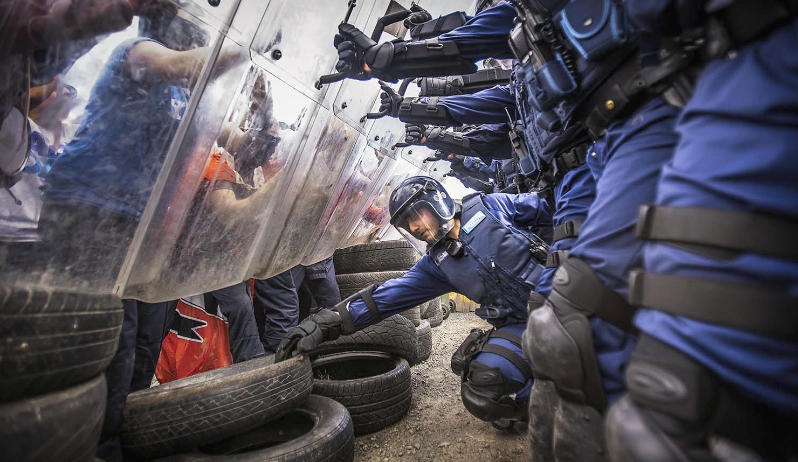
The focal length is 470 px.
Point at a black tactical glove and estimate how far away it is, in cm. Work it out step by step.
Location: (310, 334)
Edge pixels: (274, 355), (340, 315)
Size in the image = sqrt((340 - 274)**2 + (355 - 315)**2) = 77 px
True size ~ 25.8 cm
Depth = focal length * true size / size in the image = 470 * 25.8 / 77 = 157.5 cm
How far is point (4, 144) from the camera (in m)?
0.97
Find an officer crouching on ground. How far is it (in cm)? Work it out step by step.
Location: (466, 269)
Edge pixels: (437, 181), (478, 417)
Size in the image = sqrt((478 - 437)**2 + (417 - 181)**2) = 240 px
True size ~ 86.6 cm
Depth = focal length * true size / size in the image = 470 * 86.6 / 240 = 169.6 cm
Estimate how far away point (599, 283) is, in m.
0.88
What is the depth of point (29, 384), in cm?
79.7
